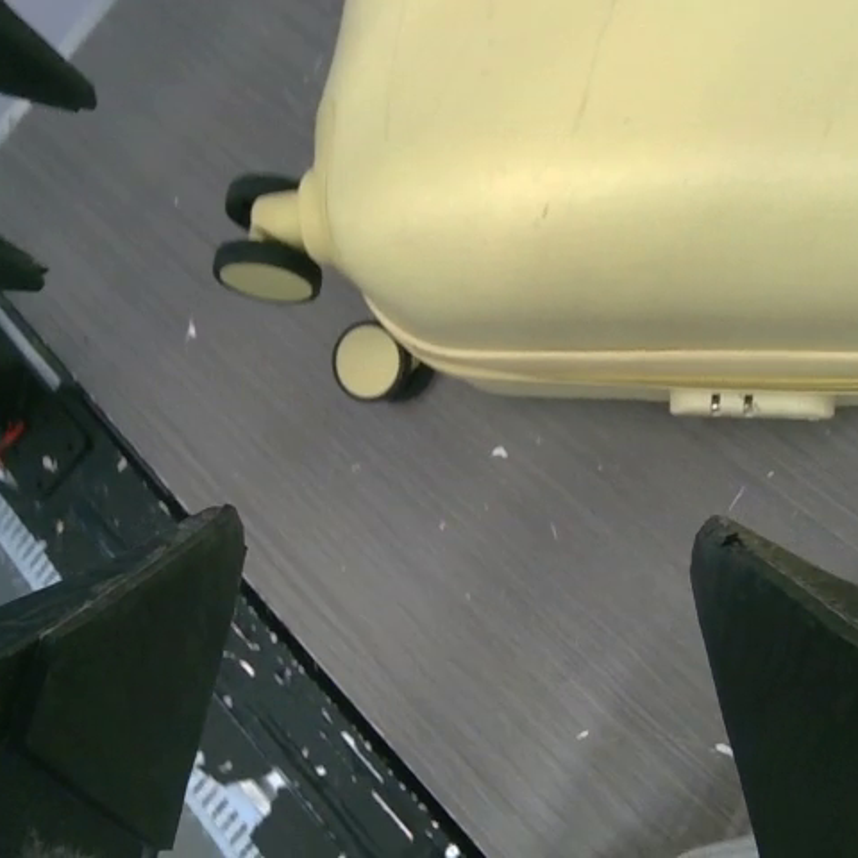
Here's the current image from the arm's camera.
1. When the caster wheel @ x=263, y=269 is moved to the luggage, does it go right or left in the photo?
right
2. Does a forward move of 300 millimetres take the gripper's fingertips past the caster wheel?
yes
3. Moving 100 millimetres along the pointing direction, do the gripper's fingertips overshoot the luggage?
no
